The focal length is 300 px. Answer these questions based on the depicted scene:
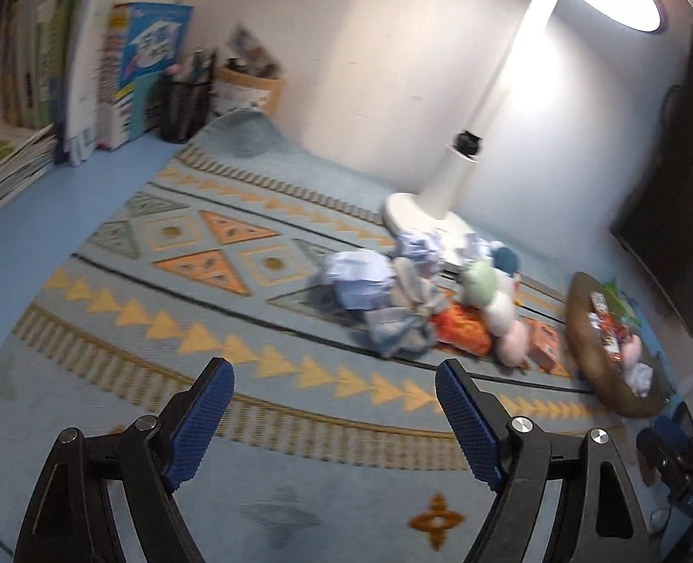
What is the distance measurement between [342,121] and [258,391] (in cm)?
38.8

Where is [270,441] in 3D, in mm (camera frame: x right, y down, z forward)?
(-43, 92, 152)

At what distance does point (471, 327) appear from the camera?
256mm

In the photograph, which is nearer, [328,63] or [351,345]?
[351,345]

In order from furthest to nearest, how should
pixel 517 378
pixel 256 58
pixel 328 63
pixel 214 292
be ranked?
pixel 328 63 > pixel 256 58 > pixel 517 378 > pixel 214 292

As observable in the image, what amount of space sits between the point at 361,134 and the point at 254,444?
1.381 feet

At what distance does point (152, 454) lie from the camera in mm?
55

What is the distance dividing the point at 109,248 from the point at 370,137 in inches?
14.83

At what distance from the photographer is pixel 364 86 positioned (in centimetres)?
36.7

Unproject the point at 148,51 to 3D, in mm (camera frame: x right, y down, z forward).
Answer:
(-255, -304, 243)

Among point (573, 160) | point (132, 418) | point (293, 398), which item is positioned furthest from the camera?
point (573, 160)

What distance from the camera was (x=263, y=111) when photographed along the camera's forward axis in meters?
0.33

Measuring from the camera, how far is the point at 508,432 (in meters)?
0.07

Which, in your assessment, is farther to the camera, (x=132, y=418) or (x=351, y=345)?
(x=351, y=345)

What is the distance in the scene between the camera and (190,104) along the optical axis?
0.33 meters

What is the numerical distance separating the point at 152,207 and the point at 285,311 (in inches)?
6.87

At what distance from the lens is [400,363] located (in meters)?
0.23

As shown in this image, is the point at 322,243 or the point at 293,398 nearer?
the point at 293,398

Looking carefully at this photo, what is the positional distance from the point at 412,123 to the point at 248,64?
0.25 meters

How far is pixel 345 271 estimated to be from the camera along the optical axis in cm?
22.8

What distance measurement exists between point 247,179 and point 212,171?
46 mm

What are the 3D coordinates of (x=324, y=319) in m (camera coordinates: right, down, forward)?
(-0.017, 0.030, 0.232)

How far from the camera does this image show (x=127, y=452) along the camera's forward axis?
5.1cm
